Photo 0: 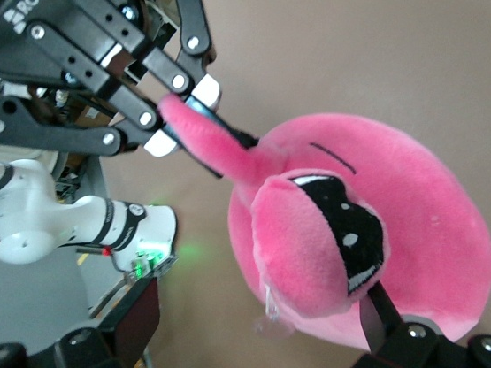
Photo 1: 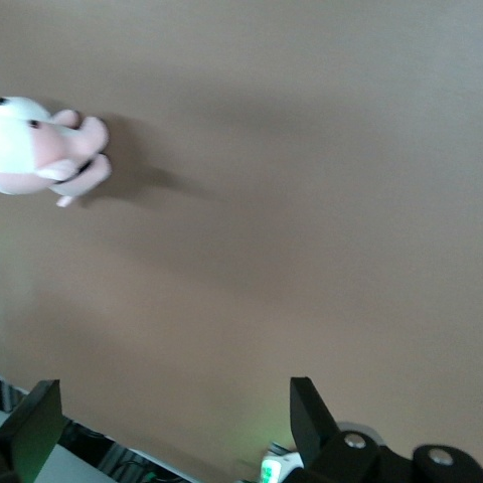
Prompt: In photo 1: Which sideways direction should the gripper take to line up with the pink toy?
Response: left

